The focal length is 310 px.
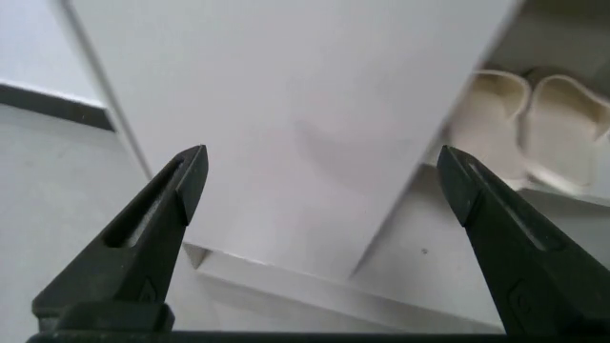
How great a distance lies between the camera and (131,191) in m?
0.70

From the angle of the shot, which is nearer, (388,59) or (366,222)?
(388,59)

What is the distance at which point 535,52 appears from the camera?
0.44m

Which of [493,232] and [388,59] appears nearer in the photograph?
[493,232]

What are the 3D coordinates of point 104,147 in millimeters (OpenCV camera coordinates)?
(-494, -58, 761)

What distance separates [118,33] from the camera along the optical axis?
9.10 inches

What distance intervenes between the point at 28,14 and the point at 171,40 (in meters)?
0.61

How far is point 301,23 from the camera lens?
196mm

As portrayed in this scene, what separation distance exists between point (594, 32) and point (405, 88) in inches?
14.76

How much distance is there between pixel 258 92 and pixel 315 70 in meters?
0.05

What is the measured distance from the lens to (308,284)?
0.61m

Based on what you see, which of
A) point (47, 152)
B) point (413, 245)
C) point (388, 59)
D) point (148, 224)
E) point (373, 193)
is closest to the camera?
point (148, 224)

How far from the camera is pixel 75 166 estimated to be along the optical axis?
2.384 ft

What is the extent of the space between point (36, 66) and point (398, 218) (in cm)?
84.1

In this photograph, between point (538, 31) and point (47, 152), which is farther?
point (47, 152)

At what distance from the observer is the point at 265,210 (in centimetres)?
37.2

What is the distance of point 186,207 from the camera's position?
106 millimetres

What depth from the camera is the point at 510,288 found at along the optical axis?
0.09 metres

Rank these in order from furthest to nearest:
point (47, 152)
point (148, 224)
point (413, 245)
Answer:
1. point (47, 152)
2. point (413, 245)
3. point (148, 224)

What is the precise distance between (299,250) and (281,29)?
0.31 meters

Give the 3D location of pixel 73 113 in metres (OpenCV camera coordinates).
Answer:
(-0.565, -0.140, 0.754)

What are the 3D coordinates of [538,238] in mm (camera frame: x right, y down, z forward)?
(64, 19, 84)

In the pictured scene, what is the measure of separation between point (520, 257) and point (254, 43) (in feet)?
0.64
